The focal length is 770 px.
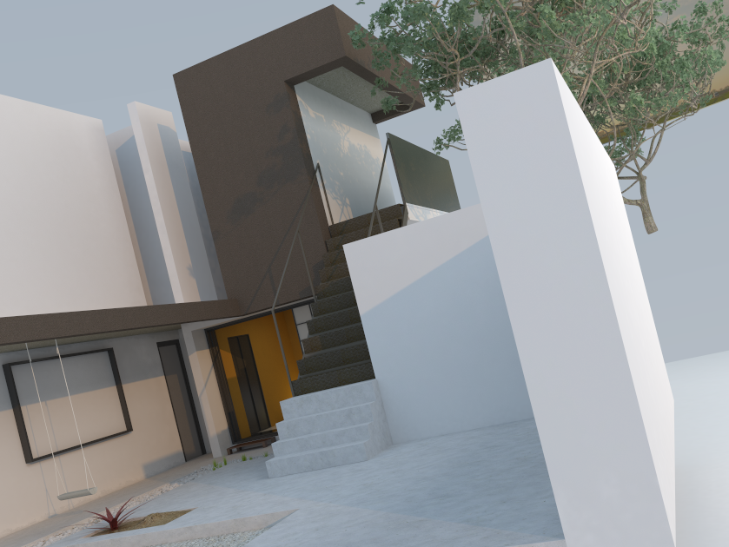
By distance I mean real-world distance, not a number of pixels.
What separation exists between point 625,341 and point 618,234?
1.80m

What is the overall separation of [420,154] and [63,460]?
6.94 metres

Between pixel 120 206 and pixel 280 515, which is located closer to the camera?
pixel 280 515

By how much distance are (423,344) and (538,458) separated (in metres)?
2.60

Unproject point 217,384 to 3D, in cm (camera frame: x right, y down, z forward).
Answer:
(-238, 180, 1236)

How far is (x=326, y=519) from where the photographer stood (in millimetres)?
5351

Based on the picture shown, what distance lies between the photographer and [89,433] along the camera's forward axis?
10.6m

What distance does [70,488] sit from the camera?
10.1m

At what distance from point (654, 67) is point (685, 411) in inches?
288

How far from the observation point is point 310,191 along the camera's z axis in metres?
10.8

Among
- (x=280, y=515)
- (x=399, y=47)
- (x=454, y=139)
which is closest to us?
(x=280, y=515)

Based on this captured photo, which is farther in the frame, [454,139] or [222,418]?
[222,418]

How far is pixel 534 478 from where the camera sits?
5.04 m

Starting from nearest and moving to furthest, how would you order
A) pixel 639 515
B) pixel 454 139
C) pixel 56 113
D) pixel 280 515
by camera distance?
pixel 639 515
pixel 280 515
pixel 454 139
pixel 56 113

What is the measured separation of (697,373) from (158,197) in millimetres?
9445

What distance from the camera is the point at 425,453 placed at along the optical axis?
7.12 m

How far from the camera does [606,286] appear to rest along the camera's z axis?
3.56 metres

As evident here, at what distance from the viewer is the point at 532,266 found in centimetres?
369

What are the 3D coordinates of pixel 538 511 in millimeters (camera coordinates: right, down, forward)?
(979, 1342, 4233)

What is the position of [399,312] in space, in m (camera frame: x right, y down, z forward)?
(0.37, 0.42, 8.21)

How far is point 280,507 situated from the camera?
245 inches

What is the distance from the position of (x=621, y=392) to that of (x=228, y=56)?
9261 millimetres

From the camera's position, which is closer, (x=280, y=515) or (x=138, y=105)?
(x=280, y=515)
